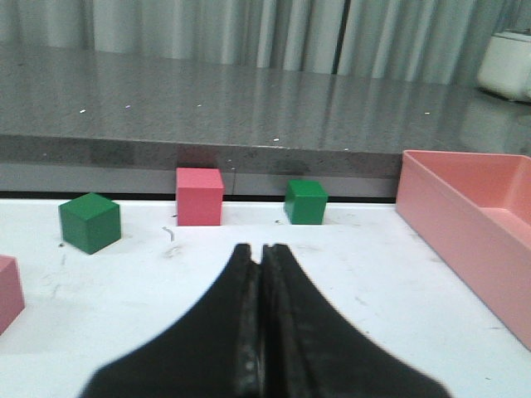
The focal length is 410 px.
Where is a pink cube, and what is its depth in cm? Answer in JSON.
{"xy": [200, 186], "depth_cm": 53.4}
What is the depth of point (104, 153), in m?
0.56
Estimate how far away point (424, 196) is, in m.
0.59
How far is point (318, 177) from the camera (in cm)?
64.1
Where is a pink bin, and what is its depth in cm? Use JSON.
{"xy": [465, 202], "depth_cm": 50.6}
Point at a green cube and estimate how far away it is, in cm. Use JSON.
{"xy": [91, 215], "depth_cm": 46.0}
